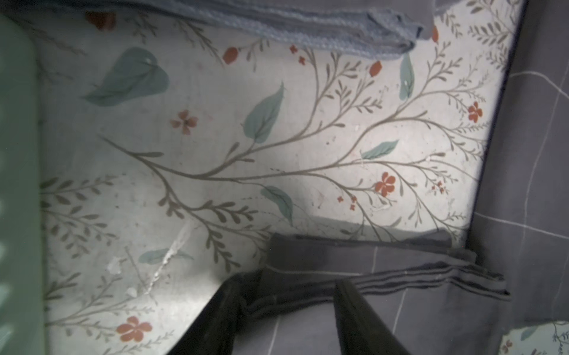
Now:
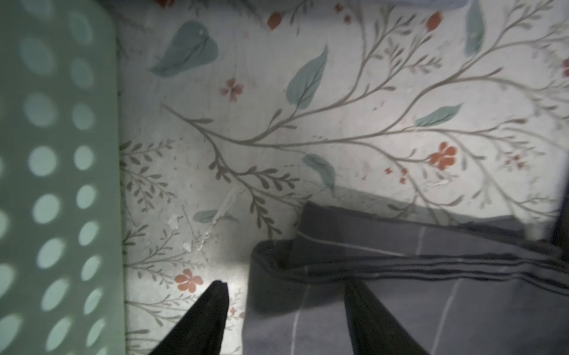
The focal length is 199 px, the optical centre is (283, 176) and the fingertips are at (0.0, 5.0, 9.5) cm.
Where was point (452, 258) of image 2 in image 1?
[400, 271]
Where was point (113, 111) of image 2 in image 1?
[32, 145]
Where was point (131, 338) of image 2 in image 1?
out of view
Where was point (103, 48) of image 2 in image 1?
[17, 73]
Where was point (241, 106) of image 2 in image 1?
[195, 139]
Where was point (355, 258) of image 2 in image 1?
[319, 283]
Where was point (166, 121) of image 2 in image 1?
[104, 155]
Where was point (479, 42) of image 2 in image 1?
[410, 89]
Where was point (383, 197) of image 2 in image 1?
[336, 223]
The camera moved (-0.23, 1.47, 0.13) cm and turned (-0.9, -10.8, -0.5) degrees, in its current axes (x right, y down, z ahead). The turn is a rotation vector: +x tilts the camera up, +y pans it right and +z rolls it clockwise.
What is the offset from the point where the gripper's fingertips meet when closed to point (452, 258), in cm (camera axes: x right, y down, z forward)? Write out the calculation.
Same point in image 1: (400, 271)
Lens distortion: small
With the camera's turn undone = (400, 271) rotated by (0.9, 10.8, 0.5) degrees = (455, 282)
Disparity in y = 282 - 258 = 24 px
Pixels from centre = 282 - 176 = 106 px
Depth = (focal length × move down - pixels from centre × move ahead) / disparity = (199 × 1.47 - 106 × 0.13) / 24 = (292.53 - 13.78) / 24 = 278.75 / 24 = 11.6 cm
Right of the camera ≈ 9.9 cm
Down from the camera ≈ 4.5 cm
Offset = (right, down, depth) - fingertips = (9.9, 4.5, 11.6) - (0.0, 5.0, 9.5) = (9.9, -0.5, 2.1) cm
Between the fingers? no
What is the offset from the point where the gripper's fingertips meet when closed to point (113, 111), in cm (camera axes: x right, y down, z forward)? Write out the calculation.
Same point in image 1: (32, 145)
Lens distortion: small
With the camera's turn undone = (32, 145) rotated by (0.9, 10.8, 0.5) degrees = (111, 146)
Disparity in y = 146 - 111 = 35 px
Pixels from centre = 146 - 176 = -30 px
Depth = (focal length × move down - pixels from centre × move ahead) / disparity = (199 × 1.47 - (-30) × 0.13) / 35 = (292.53 - (-3.9)) / 35 = 296.43 / 35 = 8.5 cm
Right of the camera ≈ -7.3 cm
Down from the camera ≈ -2.6 cm
Offset = (right, down, depth) - fingertips = (-7.3, -2.6, 8.5) - (0.0, 5.0, 9.5) = (-7.3, -7.6, -1.0) cm
Between the fingers? no
